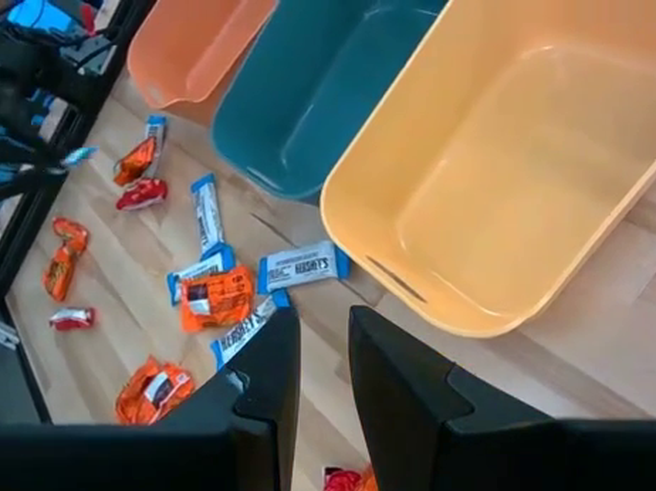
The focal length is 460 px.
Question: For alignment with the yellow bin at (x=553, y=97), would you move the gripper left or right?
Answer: right

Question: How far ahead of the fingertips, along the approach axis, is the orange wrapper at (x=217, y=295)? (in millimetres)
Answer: 282 mm

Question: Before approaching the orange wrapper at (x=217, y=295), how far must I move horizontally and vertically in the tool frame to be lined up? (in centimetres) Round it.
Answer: left: 8 cm, down: 13 cm

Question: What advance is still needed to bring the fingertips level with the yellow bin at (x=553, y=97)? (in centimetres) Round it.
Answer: 21 cm

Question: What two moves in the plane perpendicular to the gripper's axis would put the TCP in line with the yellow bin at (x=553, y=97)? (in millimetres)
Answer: right: 157 mm, up: 47 mm

